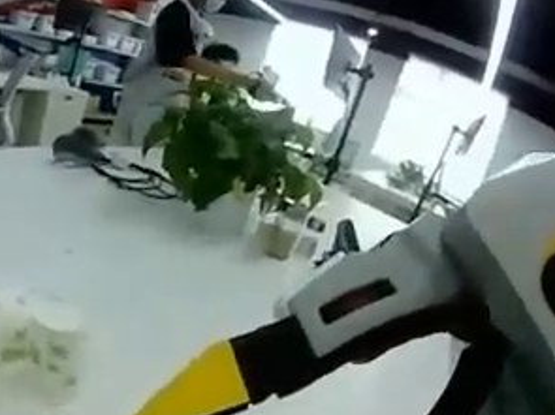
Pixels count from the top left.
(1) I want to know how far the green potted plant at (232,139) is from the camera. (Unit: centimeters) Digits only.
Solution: 74.8
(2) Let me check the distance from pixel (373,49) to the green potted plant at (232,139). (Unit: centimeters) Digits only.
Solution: 559.1
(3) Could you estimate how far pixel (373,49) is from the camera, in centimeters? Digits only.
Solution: 560.9
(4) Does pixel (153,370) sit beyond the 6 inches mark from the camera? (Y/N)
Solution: Y
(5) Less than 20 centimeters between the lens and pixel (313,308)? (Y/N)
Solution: Y
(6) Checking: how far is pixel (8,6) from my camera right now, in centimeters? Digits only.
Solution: 373.0
